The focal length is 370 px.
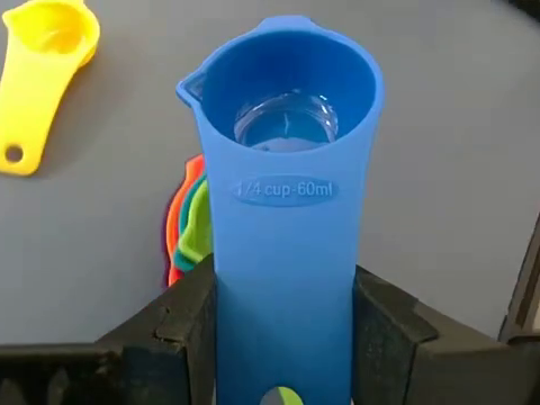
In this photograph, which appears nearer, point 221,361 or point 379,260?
point 221,361

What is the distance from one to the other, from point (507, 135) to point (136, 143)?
12.61 inches

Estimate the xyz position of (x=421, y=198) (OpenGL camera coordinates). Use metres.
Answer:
(0.114, 0.003, -0.284)

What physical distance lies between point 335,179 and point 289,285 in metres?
0.03

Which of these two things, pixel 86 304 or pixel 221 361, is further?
pixel 86 304

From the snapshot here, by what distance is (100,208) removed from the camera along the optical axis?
218 mm

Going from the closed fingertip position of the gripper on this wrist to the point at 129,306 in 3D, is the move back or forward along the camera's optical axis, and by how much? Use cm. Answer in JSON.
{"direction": "forward", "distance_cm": 8.9}

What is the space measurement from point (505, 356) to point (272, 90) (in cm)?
8.3

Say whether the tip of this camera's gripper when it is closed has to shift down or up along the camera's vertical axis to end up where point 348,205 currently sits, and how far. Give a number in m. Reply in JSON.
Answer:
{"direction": "up", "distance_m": 0.019}

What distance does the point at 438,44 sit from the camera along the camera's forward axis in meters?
0.38

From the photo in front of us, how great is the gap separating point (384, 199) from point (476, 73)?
196 millimetres

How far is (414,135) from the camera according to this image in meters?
0.31

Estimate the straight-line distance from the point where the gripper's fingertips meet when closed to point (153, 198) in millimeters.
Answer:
145

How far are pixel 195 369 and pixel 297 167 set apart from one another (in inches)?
1.86

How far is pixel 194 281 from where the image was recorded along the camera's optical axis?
83 mm

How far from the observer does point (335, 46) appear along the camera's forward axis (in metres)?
0.10

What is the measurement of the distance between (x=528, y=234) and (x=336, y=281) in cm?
27.8

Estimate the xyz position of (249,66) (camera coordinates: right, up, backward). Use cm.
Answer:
(-0.6, 3.7, -9.9)

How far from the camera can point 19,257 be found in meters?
0.20

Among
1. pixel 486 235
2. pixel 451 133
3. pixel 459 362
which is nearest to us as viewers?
pixel 459 362

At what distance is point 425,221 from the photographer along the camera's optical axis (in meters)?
0.28

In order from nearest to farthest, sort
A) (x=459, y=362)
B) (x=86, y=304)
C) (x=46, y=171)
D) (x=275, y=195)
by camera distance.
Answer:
(x=459, y=362) < (x=275, y=195) < (x=86, y=304) < (x=46, y=171)

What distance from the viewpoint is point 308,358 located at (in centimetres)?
8.4

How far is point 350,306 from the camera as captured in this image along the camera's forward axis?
0.09 meters

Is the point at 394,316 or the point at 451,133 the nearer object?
the point at 394,316

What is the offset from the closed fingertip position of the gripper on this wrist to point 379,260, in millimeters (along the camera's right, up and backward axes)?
(72, -19, -141)

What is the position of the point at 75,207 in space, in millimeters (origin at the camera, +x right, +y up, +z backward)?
(-120, -3, -215)
